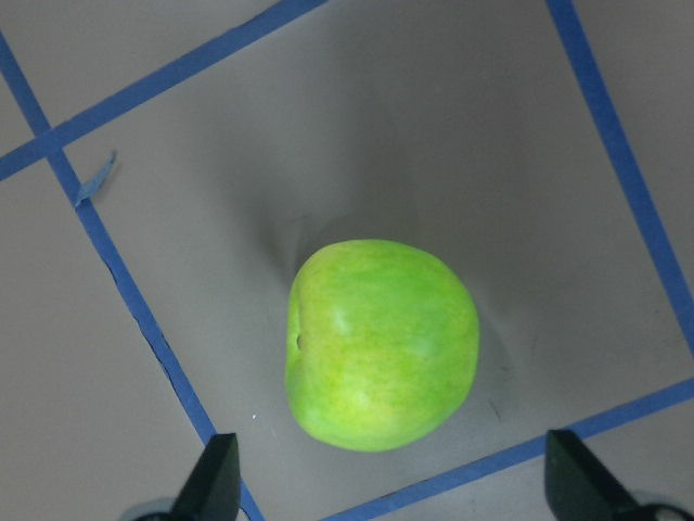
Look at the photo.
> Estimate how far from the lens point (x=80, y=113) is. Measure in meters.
0.231 m
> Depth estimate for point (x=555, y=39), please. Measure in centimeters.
21.2 cm
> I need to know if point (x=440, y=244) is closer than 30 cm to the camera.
Yes
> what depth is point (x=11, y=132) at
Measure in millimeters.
235 mm
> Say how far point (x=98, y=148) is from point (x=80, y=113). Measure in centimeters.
1.7 cm
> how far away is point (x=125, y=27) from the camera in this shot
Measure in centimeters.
22.3 cm
